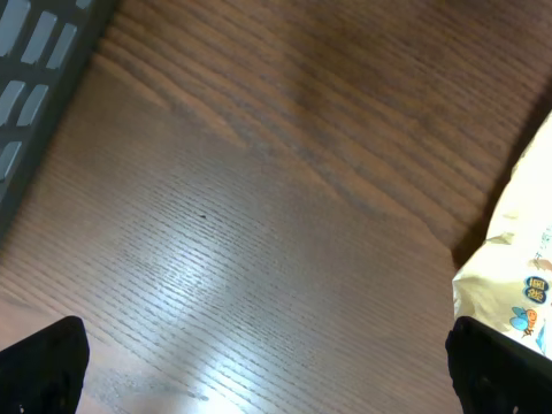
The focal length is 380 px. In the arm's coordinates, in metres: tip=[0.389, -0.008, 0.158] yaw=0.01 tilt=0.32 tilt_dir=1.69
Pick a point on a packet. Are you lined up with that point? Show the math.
Packet: pixel (541, 285)
Where the gripper would land: (271, 223)
Error right in the image ≈ 0.162 m
Error up in the image ≈ -0.027 m
Image right, in the arm's axes = (cos(yaw), sin(yaw)) = (cos(0.01), sin(0.01)) = (1.000, 0.010)
Image up, in the arm's axes = (-sin(yaw), cos(yaw)) = (-0.010, 1.000)
Move = error right × image right + error up × image up = 0.162 × (1.000, 0.010) + (-0.027) × (-0.010, 1.000) = (0.162, -0.025) m
Target = tip + move = (0.389, -0.008) + (0.162, -0.025) = (0.551, -0.033) m
Length of the move = √(0.162² + (-0.025)²) = 0.164 m
Lined up (within 0.02 m)? 0.164 ≥ 0.02, so no
